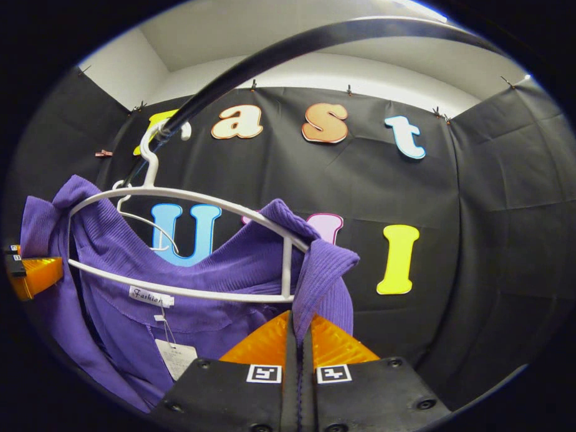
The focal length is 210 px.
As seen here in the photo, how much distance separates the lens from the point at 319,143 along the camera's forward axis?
2.388 ft

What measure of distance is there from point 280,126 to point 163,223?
648 millimetres

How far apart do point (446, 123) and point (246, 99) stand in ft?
3.660

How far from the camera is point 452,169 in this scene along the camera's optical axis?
2.294ft

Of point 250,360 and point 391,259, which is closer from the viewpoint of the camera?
point 250,360

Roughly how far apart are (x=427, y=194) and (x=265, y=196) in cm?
65.2

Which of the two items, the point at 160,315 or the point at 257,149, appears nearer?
the point at 160,315

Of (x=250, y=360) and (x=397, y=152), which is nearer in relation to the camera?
(x=250, y=360)

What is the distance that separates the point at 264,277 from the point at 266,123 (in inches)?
30.69

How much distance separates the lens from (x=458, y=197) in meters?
0.669

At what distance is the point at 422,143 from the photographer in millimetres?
726

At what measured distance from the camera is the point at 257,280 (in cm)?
16.8

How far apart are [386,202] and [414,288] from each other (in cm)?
38.7

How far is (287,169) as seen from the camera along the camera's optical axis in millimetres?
705

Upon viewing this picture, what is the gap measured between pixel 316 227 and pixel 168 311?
1.819 ft

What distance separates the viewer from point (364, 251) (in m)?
0.632

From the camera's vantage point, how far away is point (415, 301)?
0.581 m

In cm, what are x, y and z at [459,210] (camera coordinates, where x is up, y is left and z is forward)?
(4.0, -77.0, 65.8)

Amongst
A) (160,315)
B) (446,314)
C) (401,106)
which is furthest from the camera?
(401,106)

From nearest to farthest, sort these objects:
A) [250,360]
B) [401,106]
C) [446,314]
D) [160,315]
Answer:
1. [250,360]
2. [160,315]
3. [446,314]
4. [401,106]

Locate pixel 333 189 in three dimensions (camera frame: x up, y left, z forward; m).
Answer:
(0.108, -0.159, 0.684)

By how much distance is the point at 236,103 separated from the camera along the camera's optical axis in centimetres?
80.1

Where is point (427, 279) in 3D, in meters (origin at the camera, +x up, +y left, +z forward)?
(-0.276, -0.540, 0.600)
